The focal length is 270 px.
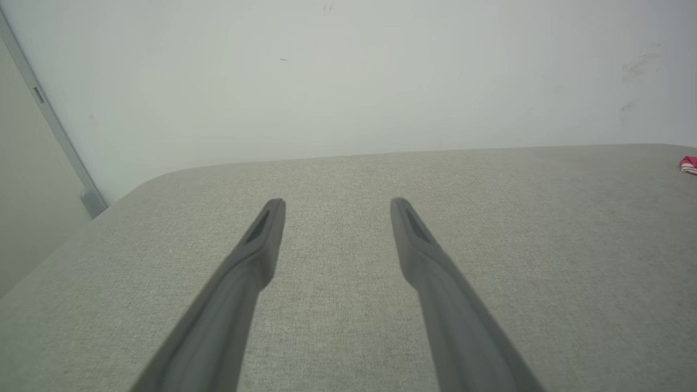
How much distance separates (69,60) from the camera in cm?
58.1

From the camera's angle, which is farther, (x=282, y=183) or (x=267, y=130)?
(x=267, y=130)

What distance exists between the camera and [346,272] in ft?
0.817

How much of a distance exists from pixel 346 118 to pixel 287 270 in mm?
479

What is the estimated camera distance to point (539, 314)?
0.668ft

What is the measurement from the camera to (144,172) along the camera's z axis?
2.408 ft

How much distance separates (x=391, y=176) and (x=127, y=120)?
700 mm

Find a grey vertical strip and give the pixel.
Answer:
(55,125)

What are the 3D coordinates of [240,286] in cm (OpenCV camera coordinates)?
(-2.9, 2.7, 7.0)

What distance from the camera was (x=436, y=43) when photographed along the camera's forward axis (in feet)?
1.906

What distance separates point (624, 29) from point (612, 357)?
758 mm

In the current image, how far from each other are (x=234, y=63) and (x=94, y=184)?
591mm

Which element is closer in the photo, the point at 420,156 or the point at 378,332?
the point at 378,332

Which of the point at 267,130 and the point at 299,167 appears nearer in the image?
the point at 299,167

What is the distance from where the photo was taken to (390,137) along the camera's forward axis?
685 mm

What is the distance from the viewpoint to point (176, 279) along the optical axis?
255mm

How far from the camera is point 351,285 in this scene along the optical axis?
0.237 metres

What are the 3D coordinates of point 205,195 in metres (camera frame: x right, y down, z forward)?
(-0.218, 0.012, 0.397)
